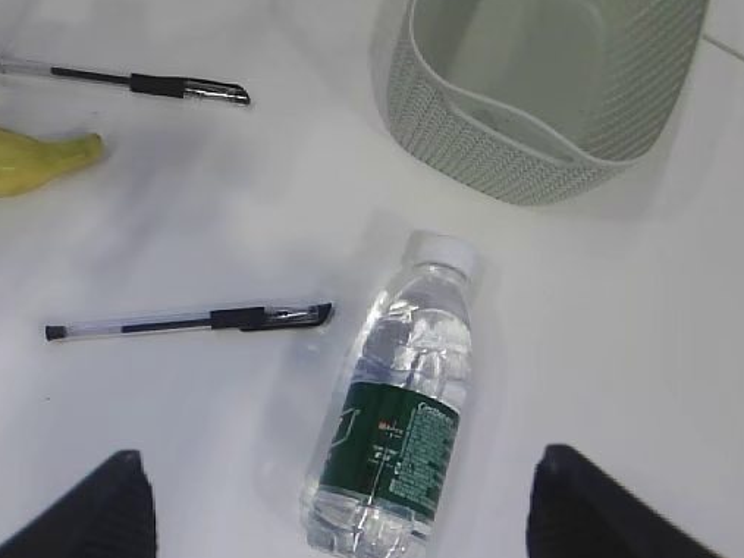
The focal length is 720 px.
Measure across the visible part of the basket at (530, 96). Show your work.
Real span ≈ 15.9 cm
Edge pixels: (388, 99), (677, 99)
Span in the image = 677 - 388 = 289 px
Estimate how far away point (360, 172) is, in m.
0.443
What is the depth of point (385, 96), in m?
0.461
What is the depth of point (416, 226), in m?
0.441
